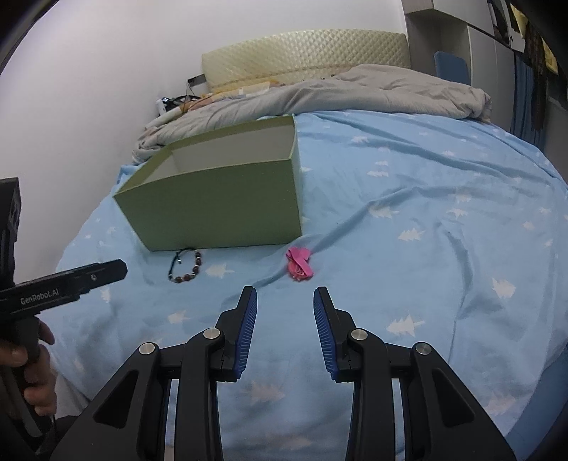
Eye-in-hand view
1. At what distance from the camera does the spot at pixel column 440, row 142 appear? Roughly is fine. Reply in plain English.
Looking through the camera, the spot at pixel column 440, row 142 is about 16 inches away.
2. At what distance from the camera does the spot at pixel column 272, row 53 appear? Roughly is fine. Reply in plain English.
Looking through the camera, the spot at pixel column 272, row 53 is about 51 inches away.
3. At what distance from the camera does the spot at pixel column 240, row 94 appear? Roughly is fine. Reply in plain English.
Looking through the camera, the spot at pixel column 240, row 94 is about 50 inches away.
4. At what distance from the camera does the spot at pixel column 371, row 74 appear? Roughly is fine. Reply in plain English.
Looking through the camera, the spot at pixel column 371, row 74 is about 35 inches away.
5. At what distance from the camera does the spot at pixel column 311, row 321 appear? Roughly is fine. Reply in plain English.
Looking through the camera, the spot at pixel column 311, row 321 is about 7 inches away.
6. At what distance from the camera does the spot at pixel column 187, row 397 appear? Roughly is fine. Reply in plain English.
Looking through the camera, the spot at pixel column 187, row 397 is about 2 inches away.
